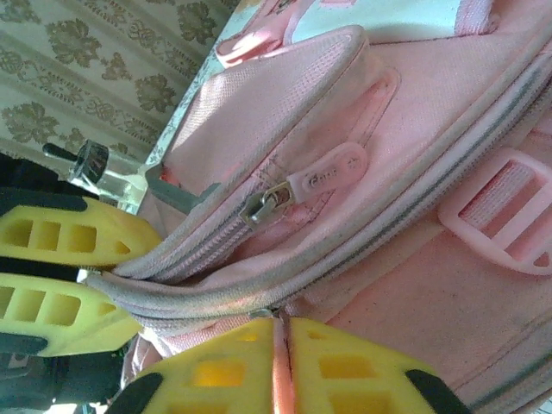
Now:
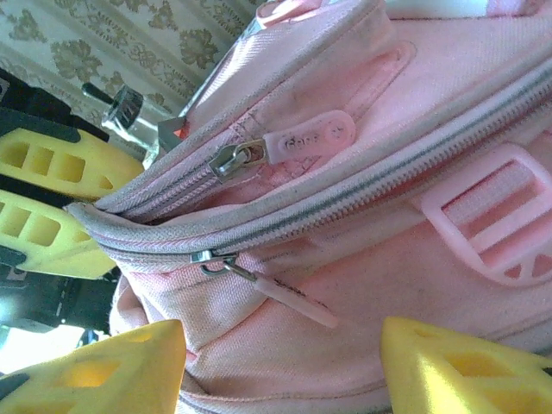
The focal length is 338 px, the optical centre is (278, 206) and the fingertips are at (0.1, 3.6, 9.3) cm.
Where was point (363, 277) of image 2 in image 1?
[397, 293]
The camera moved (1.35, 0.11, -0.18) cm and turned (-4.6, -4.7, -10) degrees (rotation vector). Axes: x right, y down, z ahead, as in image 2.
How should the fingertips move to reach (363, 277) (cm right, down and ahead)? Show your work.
Match in image 1: (397, 293)
Lens distortion: small
With the camera's turn undone = (397, 293) rotated by (4.6, 4.7, 10) degrees = (411, 289)
Parallax in x = 411 − 363 = 48 px
Pixels from centre = 411 − 278 = 133 px
Depth = (focal length × move right − pixels from centre × move ahead) ÷ parallax = (338 × 1.35 − 133 × (-0.18)) ÷ 48 = (456.3 − (-23.94)) ÷ 48 = 480.24 ÷ 48 = 10.0 cm
Right of the camera = (x − centre x) × depth ÷ focal length = (363 − 278) × 10.0 ÷ 338 = 2.5 cm
Down from the camera = (y − centre y) × depth ÷ focal length = (277 − 206) × 10.0 ÷ 338 = 2.1 cm
From the fingertips = (right, down, depth) − fingertips = (2.5, 2.1, 10.0) − (0.1, 3.6, 9.3) = (2.4, -1.5, 0.7) cm
Between the fingers? maybe
